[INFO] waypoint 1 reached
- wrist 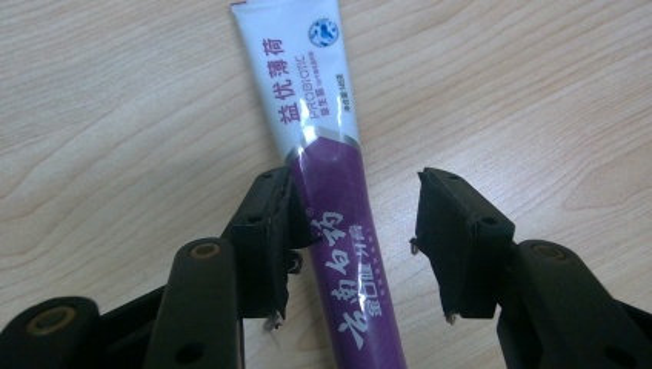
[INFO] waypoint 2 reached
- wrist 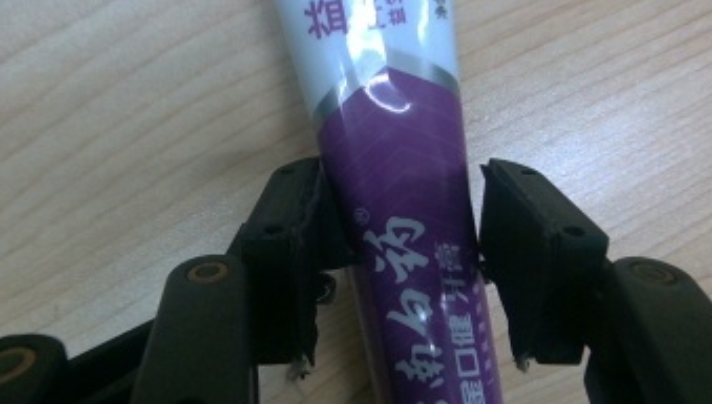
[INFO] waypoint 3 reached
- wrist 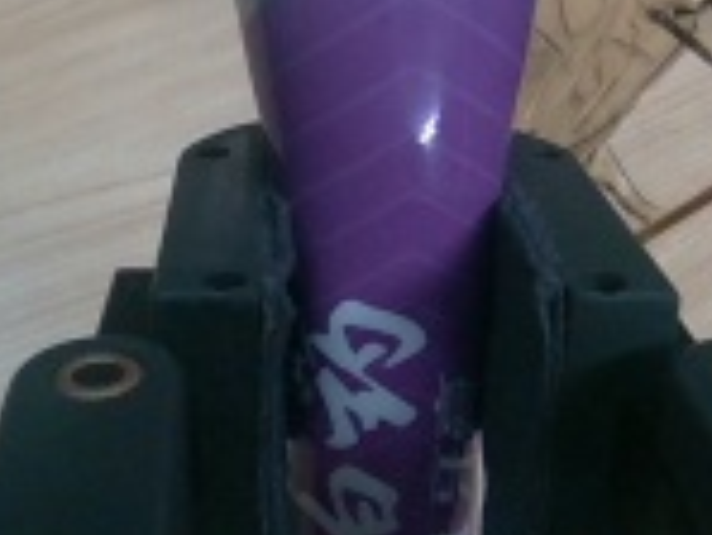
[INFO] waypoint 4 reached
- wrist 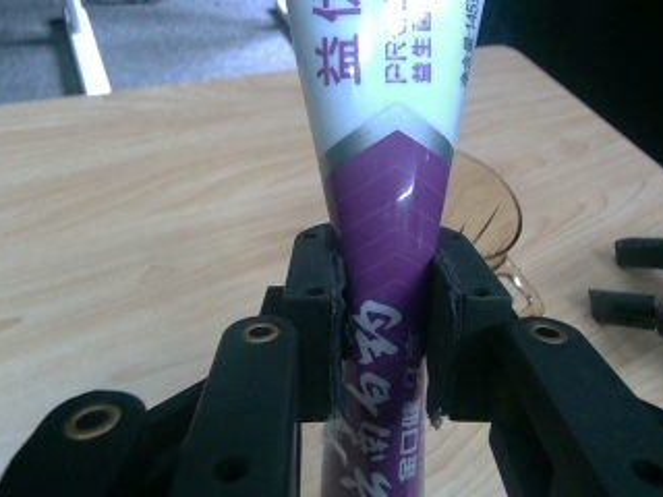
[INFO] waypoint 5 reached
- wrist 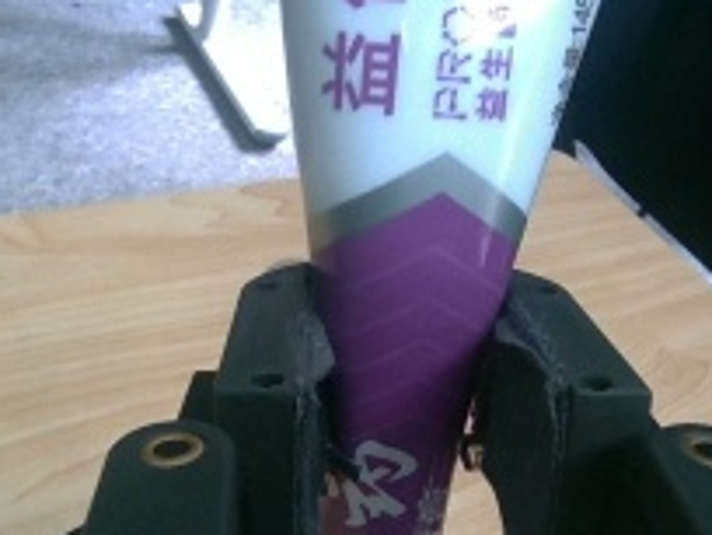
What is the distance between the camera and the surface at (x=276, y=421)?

74 millimetres

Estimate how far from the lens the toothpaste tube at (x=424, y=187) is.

83 millimetres

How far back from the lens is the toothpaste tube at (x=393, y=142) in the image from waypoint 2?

91 millimetres

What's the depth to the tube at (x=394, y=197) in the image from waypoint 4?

84 millimetres

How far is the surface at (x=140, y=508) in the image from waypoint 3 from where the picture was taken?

61 millimetres

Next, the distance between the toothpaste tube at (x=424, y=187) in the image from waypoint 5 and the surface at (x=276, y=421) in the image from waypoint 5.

30 millimetres

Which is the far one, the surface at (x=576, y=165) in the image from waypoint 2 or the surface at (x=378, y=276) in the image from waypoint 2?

the surface at (x=576, y=165) in the image from waypoint 2

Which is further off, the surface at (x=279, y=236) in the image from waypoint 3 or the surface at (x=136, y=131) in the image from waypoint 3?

the surface at (x=136, y=131) in the image from waypoint 3

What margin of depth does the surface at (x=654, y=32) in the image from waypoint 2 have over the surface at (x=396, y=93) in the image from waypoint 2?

23 millimetres

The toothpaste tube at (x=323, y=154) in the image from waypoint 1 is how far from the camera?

134 millimetres

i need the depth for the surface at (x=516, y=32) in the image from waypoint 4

1448 millimetres

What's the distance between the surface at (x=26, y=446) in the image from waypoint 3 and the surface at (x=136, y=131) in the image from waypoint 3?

201 millimetres

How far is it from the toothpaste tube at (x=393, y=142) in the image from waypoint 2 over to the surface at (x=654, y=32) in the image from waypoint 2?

80 millimetres

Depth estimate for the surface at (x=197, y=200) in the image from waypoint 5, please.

388 millimetres

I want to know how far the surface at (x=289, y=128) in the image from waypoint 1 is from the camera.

135 millimetres

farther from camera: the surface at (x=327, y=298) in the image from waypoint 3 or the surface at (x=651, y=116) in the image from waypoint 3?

the surface at (x=651, y=116) in the image from waypoint 3

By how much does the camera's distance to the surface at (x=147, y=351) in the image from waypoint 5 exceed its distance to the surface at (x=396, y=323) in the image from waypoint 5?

220 millimetres

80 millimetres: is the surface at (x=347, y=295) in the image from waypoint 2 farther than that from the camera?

yes

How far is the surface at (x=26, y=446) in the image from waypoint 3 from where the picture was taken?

65 millimetres

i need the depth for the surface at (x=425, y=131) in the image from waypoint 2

92 millimetres

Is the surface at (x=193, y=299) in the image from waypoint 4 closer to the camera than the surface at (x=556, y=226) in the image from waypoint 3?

no

